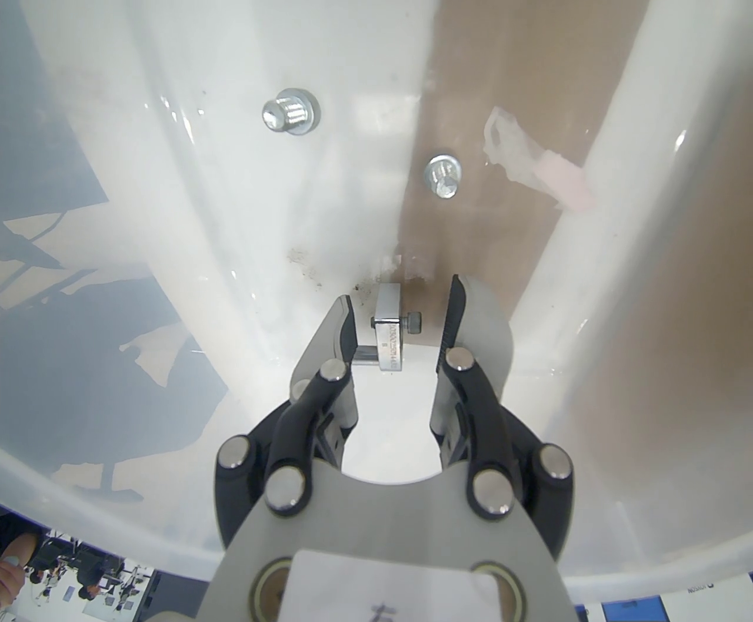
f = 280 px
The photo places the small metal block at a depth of 116 millimeters.
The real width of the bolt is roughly 18 millimeters.
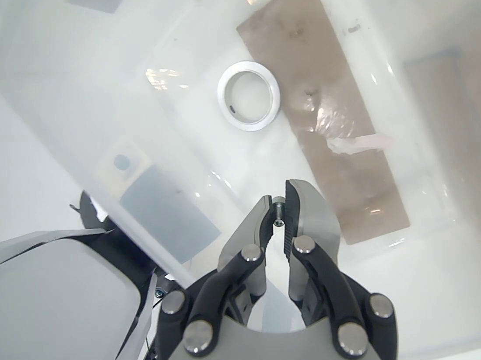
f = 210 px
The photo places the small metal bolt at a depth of 122 millimeters.
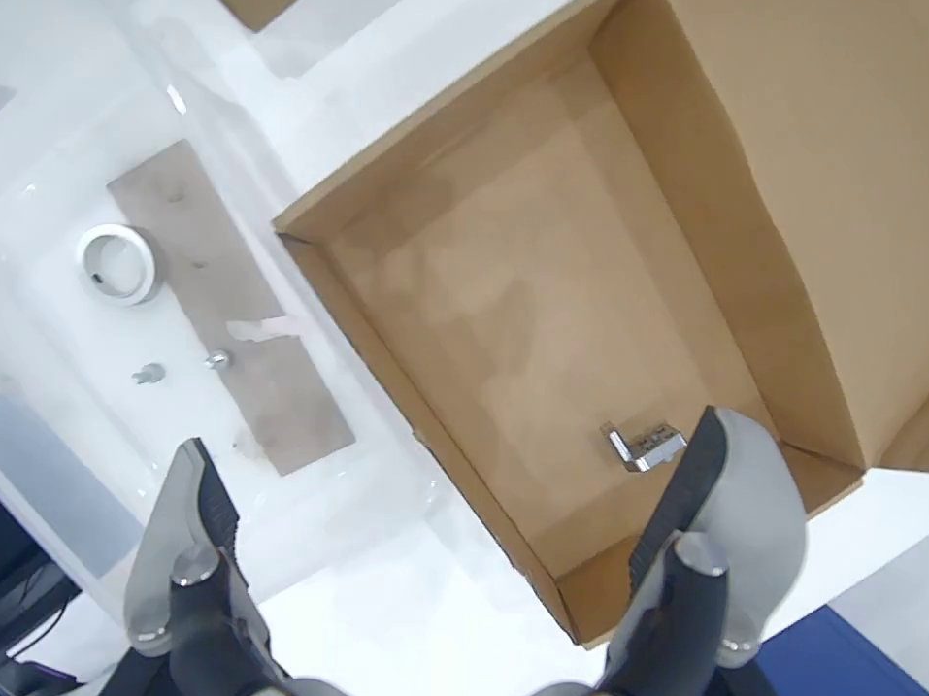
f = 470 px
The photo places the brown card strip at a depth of 316 millimeters.
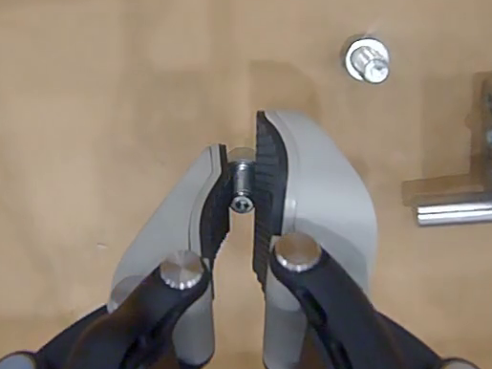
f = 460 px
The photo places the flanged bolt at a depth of 128 millimeters.
